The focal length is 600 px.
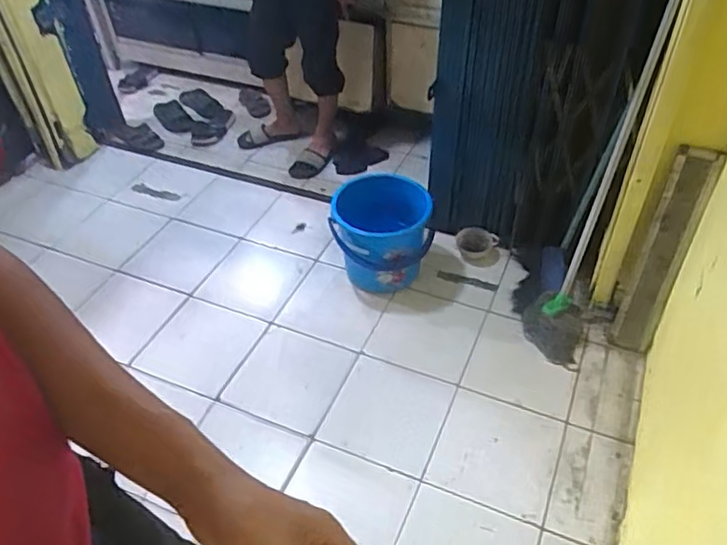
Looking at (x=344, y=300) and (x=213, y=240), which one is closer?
(x=344, y=300)

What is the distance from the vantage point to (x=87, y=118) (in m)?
2.257

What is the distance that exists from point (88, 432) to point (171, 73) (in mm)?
2568

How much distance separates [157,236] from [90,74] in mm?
712

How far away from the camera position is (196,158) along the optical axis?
7.598 feet

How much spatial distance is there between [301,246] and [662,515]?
1.255 meters

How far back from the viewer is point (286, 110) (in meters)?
2.374

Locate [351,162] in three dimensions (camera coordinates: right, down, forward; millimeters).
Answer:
(-47, -433, 2361)

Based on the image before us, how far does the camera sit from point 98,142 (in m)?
2.296

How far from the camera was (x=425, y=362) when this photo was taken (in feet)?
5.452

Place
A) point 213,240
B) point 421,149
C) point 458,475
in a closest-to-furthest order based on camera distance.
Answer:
point 458,475
point 213,240
point 421,149

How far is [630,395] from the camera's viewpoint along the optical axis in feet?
5.155

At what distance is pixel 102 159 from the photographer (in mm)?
2256

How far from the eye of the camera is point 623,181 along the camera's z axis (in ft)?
5.322

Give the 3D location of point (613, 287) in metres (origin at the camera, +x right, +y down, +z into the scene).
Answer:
(0.729, 0.045, 1.719)

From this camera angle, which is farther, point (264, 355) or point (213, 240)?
point (213, 240)

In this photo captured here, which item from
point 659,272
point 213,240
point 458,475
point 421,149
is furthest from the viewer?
point 421,149

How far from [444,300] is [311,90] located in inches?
35.95

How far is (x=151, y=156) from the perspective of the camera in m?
2.271

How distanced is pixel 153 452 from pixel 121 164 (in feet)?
6.739

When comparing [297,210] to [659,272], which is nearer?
[659,272]

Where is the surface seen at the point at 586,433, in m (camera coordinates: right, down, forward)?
(0.566, 0.408, 1.498)

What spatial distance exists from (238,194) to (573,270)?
1176mm
